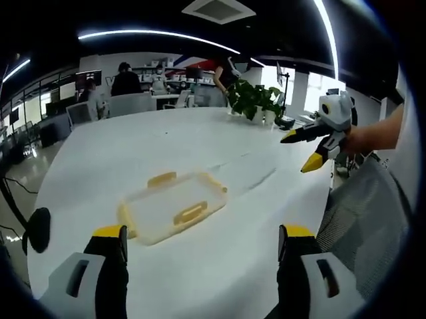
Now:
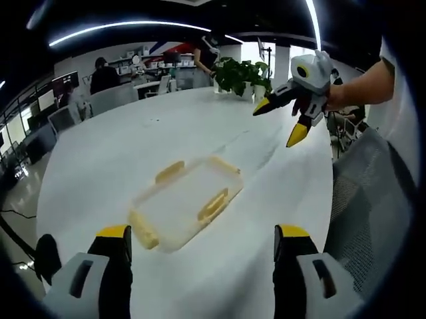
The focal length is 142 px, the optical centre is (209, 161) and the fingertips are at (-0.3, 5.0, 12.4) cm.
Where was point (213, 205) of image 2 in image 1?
[189, 214]
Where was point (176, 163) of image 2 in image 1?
[168, 173]
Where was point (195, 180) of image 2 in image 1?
[183, 191]
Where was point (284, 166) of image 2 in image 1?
[275, 191]
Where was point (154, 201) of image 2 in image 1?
[142, 201]
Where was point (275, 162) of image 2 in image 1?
[266, 186]
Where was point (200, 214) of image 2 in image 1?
[175, 219]
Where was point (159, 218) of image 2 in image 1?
[142, 216]
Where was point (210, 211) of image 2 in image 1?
[185, 219]
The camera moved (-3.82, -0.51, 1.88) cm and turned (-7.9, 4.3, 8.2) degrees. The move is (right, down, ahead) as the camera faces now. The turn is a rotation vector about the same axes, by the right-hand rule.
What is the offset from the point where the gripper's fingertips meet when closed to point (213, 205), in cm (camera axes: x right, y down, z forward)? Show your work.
Match in image 1: (189, 214)
Lens distortion: small
Corrected for the turn = (189, 214) rotated by (7.9, -4.3, -8.2) degrees = (185, 196)
Disparity in x = 185 - 213 = -28 px
Pixels from centre = 185 - 209 = -24 px
Depth = (focal length × move right - pixels from centre × move ahead) / disparity = (142 × (-3.82) - (-24) × 1.88) / (-28) = (-542.44 - (-45.12)) / (-28) = -497.32 / (-28) = 17.8 cm
Right of the camera ≈ 0.6 cm
Down from the camera ≈ 5.8 cm
Offset = (right, down, depth) - fingertips = (0.6, 5.8, 17.8) - (-0.3, 5.0, 12.4) = (0.9, 0.8, 5.4) cm
Between the fingers? no
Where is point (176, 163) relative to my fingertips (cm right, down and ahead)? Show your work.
Match in image 1: (168, 173)
Lens distortion: small
Corrected for the turn = (168, 173) rotated by (7.9, -4.3, -8.2) degrees = (157, 160)
Disparity in x = 157 - 176 = -19 px
Pixels from centre = 157 - 209 = -52 px
Depth = (focal length × move right - pixels from centre × move ahead) / disparity = (142 × (-3.82) - (-52) × 1.88) / (-19) = (-542.44 - (-97.76)) / (-19) = -444.68 / (-19) = 23.4 cm
Right of the camera ≈ -5.7 cm
Down from the camera ≈ 0.5 cm
Offset = (right, down, depth) - fingertips = (-5.7, 0.5, 23.4) - (-0.3, 5.0, 12.4) = (-5.4, -4.5, 11.0) cm
Between the fingers? no
